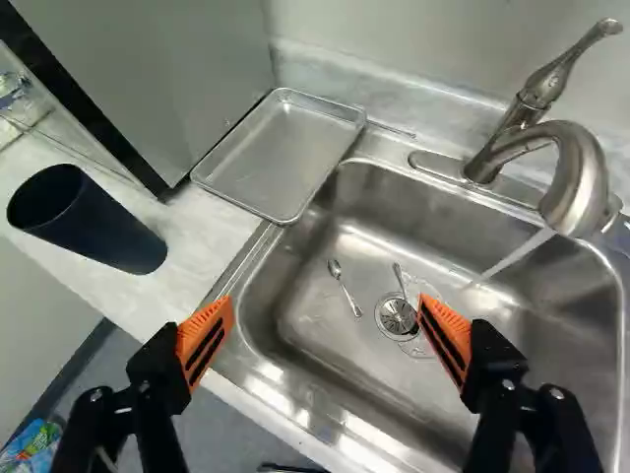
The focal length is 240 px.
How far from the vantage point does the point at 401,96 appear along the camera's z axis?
0.476 m

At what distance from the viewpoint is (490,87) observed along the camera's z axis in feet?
1.359

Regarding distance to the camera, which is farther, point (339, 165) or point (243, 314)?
point (339, 165)

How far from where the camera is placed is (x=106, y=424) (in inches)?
3.83

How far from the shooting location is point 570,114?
389 mm

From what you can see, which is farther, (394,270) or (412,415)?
(394,270)

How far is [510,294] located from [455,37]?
533mm

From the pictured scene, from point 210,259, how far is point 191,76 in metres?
0.292

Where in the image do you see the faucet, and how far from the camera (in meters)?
(576, 177), 0.211 meters

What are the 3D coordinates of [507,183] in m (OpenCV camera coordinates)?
(0.354, -0.125, 0.452)

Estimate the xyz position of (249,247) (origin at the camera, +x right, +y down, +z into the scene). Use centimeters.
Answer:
(-13.1, 0.0, 41.0)

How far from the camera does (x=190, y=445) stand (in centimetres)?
100.5

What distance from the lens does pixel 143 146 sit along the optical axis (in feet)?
1.121

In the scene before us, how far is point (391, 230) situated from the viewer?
0.603 metres

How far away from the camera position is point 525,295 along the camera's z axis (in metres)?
0.526

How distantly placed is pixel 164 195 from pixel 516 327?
0.796 m

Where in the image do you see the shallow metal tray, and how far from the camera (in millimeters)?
(281,152), 505 millimeters

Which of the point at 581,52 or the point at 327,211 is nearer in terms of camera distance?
the point at 581,52

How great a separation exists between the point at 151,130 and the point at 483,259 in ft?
2.221

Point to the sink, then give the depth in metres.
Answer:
(325, 366), 0.507 metres
